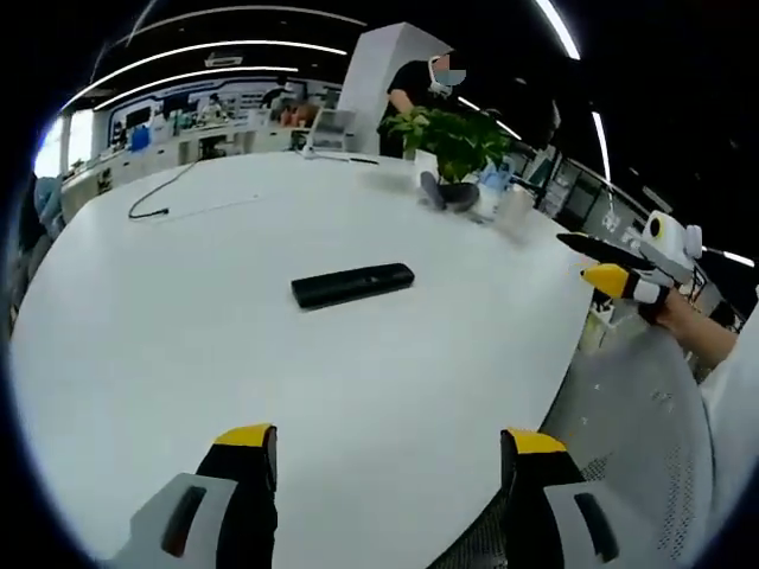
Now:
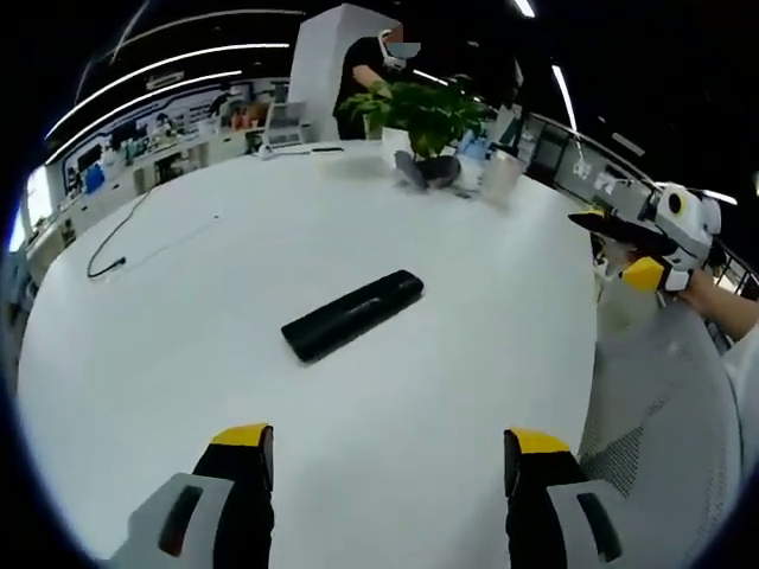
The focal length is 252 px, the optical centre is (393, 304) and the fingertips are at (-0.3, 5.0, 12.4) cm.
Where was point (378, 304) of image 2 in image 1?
[373, 282]
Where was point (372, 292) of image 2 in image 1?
[371, 272]
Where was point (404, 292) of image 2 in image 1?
[397, 280]
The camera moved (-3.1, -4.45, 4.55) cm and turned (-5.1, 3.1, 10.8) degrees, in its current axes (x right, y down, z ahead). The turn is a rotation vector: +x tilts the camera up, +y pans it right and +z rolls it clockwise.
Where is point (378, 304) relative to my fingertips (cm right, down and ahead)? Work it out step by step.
Same point in image 1: (373, 282)
Lens distortion: small
Corrected for the turn = (373, 282) rotated by (5.1, -3.1, -10.8) degrees = (353, 265)
Shift in y = 265 - 304 = -39 px
Pixels from centre = 265 - 304 = -39 px
Depth = (focal length × move down - pixels from centre × move ahead) / shift = (252 × (-4.45) - (-39) × 4.55) / (-39) = (-1121.4 - (-177.45)) / (-39) = -943.95 / (-39) = 24.2 cm
Right of the camera = (x - centre x) × depth / focal length = (378 - 393) × 24.2 / 252 = -1.4 cm
Down from the camera = (y - centre y) × depth / focal length = (304 - 304) × 24.2 / 252 = 0.0 cm
Offset = (right, down, depth) - fingertips = (-1.4, 0.0, 24.2) - (-0.3, 5.0, 12.4) = (-1.1, -5.0, 11.8) cm
Between the fingers? no
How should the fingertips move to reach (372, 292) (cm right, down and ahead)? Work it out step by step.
Same point in image 1: (371, 272)
Lens distortion: small
Corrected for the turn = (371, 272) rotated by (5.1, -3.1, -10.8) degrees = (349, 255)
Shift in y = 255 - 292 = -37 px
Pixels from centre = 255 - 304 = -49 px
Depth = (focal length × move down - pixels from centre × move ahead) / shift = (252 × (-4.45) - (-49) × 4.55) / (-37) = (-1121.4 - (-222.95)) / (-37) = -898.45 / (-37) = 24.3 cm
Right of the camera = (x - centre x) × depth / focal length = (372 - 393) × 24.3 / 252 = -2.0 cm
Down from the camera = (y - centre y) × depth / focal length = (292 - 304) × 24.3 / 252 = -1.2 cm
Offset = (right, down, depth) - fingertips = (-2.0, -1.2, 24.3) - (-0.3, 5.0, 12.4) = (-1.7, -6.2, 11.9) cm
Between the fingers? no
